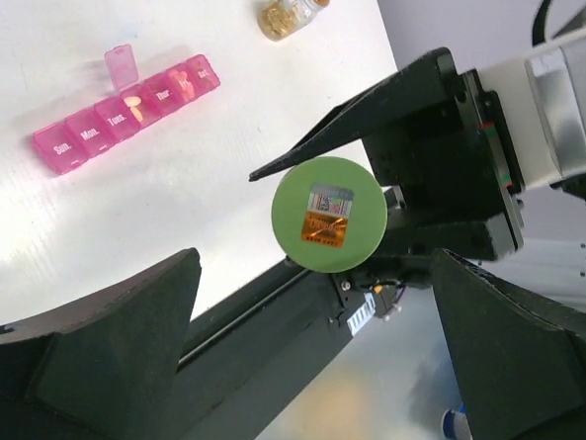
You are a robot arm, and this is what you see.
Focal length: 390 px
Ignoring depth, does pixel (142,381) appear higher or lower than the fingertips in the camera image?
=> lower
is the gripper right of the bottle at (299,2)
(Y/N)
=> Y
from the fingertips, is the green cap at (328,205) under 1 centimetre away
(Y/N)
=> N
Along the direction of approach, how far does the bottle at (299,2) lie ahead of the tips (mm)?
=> 420 millimetres
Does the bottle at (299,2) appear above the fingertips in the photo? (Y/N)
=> Y
